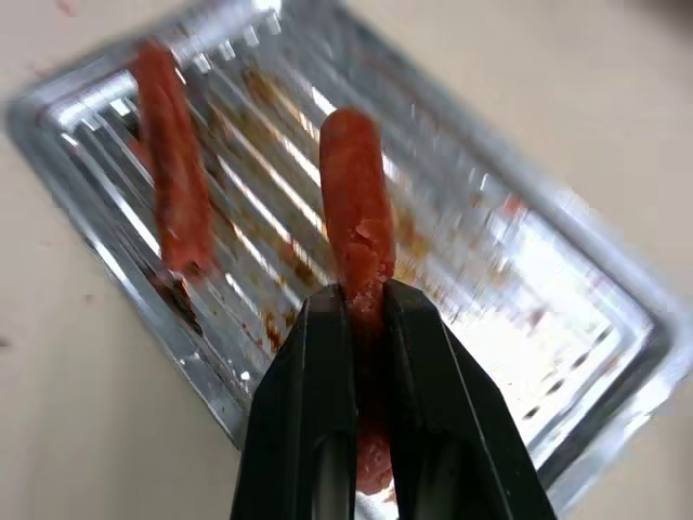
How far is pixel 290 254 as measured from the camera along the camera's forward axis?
153mm

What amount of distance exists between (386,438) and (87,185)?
5.62 inches

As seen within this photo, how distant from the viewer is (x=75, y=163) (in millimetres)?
159

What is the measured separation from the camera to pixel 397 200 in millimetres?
162

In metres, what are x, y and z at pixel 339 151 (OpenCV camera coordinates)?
(0.000, -0.027, 0.104)

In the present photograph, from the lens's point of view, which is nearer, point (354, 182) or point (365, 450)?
point (365, 450)

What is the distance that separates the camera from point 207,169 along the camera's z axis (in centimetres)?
16.5

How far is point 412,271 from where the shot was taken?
0.501 ft

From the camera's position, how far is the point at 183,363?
0.136m

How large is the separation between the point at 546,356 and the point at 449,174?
2.95 inches

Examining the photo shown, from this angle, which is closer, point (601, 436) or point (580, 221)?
point (601, 436)

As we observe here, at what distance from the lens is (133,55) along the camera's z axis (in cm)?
17.9

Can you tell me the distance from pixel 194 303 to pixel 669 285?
0.169 meters

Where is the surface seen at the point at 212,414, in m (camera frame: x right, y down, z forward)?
(-0.039, 0.047, 0.131)

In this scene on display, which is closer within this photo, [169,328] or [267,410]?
[267,410]

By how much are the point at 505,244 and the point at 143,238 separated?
0.429 feet

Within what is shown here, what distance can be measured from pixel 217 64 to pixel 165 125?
0.049 meters

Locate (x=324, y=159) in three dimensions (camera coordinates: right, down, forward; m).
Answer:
(-0.004, -0.026, 0.107)

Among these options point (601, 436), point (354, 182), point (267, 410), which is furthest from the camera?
point (601, 436)

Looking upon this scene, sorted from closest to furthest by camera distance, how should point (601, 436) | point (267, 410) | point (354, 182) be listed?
point (267, 410) < point (354, 182) < point (601, 436)

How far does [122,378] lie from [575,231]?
16.6 cm

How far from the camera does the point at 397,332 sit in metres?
0.072

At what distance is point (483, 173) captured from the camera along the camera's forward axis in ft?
0.546
